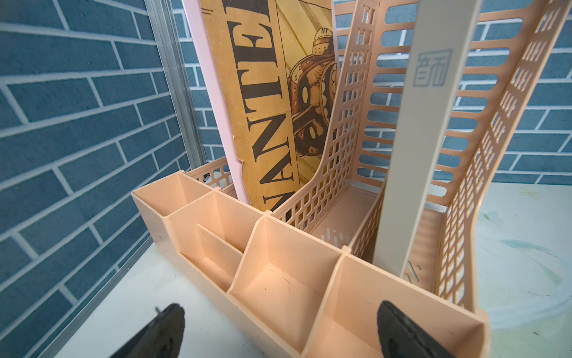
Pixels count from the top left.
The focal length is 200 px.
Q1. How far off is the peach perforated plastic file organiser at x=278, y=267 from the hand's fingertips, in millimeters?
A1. 124 millimeters.

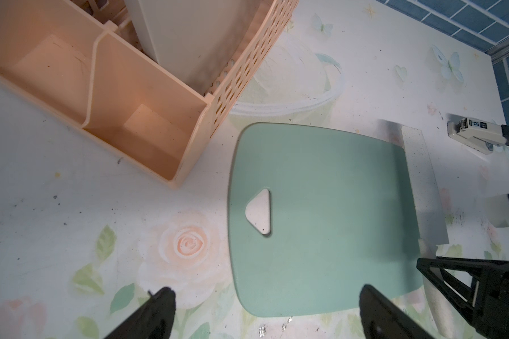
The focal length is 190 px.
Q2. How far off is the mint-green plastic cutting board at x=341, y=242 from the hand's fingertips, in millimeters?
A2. 216 millimeters.

